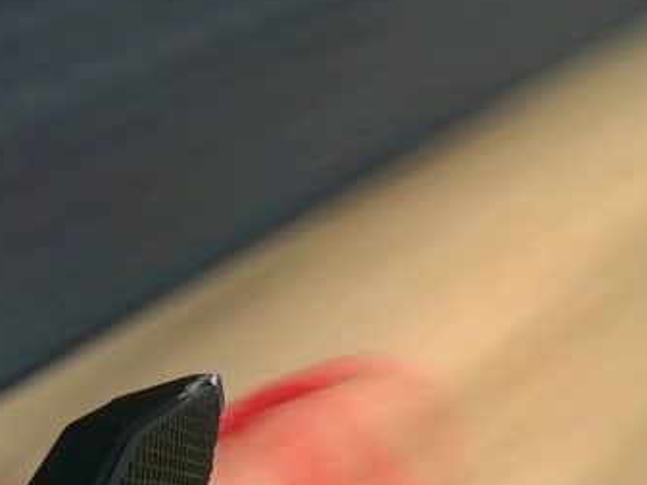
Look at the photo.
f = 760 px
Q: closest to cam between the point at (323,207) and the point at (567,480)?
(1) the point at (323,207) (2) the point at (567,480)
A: 2
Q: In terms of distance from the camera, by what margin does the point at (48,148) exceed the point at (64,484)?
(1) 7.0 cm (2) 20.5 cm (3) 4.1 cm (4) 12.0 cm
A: 2
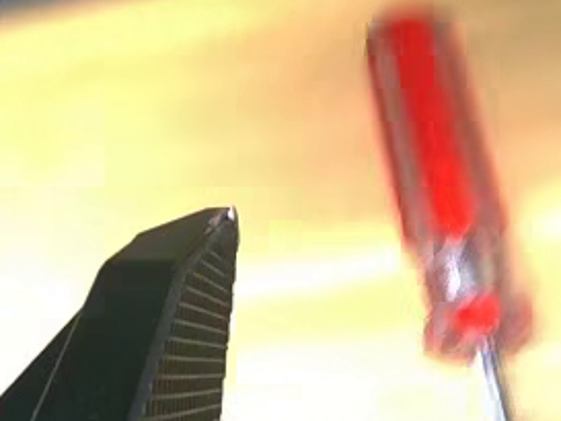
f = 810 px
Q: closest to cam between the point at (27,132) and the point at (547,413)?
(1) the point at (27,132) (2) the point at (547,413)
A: 2
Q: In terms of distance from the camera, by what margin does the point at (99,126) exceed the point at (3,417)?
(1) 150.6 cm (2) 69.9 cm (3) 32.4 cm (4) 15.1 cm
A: 4
